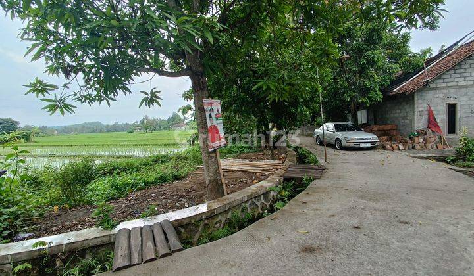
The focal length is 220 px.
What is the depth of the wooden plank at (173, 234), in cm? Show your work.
Endpoints: (164, 220), (178, 251)
Actual size ≈ 40.6 cm
Size in the image = sqrt((178 - 164)^2 + (251 - 220)^2) = 34 px
Depth = focal length * actual size / size in the image = 220 * 40.6 / 34 = 262.7 cm
